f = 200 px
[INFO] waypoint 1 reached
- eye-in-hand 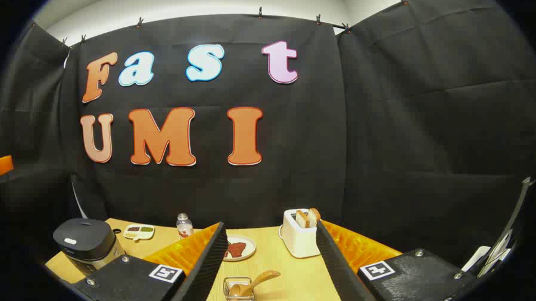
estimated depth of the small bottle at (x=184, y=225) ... 0.640 meters
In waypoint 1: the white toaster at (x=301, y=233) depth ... 0.580 meters
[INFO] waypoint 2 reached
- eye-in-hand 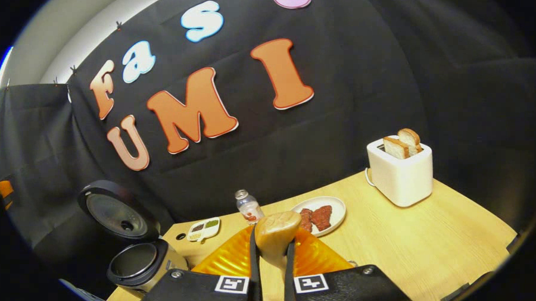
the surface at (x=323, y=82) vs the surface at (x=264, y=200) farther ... the surface at (x=264, y=200)
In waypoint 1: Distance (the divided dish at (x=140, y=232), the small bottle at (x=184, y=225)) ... 0.359 meters
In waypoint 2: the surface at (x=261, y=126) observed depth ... 0.714 meters
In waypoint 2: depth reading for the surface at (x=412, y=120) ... 0.654 meters
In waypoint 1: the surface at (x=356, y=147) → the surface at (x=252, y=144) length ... 0.547 meters
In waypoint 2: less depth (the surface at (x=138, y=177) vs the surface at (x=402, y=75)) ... the surface at (x=402, y=75)
